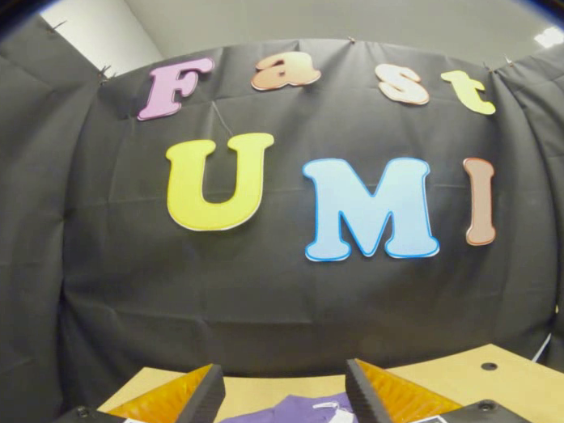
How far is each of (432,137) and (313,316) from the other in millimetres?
753

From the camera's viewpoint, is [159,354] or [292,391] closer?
[292,391]

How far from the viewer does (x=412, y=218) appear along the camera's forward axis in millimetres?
661

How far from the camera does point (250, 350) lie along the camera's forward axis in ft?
2.056

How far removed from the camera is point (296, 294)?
2.131 ft

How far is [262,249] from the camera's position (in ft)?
2.277

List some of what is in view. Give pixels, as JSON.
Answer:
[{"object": "wooden table", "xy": [496, 384]}]

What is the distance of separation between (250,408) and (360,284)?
46.3 cm

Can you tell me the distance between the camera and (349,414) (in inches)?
15.11

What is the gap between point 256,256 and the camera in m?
0.691

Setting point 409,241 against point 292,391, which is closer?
point 292,391

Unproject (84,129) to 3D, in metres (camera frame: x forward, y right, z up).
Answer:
(0.928, -0.946, 0.506)

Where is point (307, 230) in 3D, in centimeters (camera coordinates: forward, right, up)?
(69.6, 6.8, -5.6)

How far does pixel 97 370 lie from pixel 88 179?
90.1 cm

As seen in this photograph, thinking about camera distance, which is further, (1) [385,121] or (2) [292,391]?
(1) [385,121]

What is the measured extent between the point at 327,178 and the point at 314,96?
378mm

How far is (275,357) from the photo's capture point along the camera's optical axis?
2.029 feet

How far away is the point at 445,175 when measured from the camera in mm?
694
